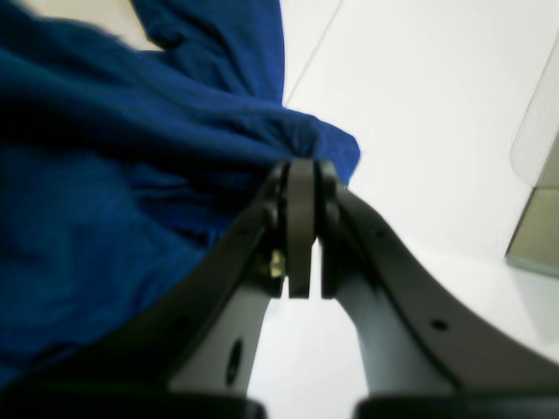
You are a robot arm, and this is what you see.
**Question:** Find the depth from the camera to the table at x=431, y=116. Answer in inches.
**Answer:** 12.8in

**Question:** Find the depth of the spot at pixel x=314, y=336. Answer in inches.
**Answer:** 12.2in

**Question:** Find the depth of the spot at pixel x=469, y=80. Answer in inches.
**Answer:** 13.3in

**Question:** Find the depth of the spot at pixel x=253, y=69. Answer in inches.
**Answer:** 9.5in

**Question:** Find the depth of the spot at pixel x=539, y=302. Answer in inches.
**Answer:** 15.8in

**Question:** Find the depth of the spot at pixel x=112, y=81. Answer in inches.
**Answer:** 8.2in

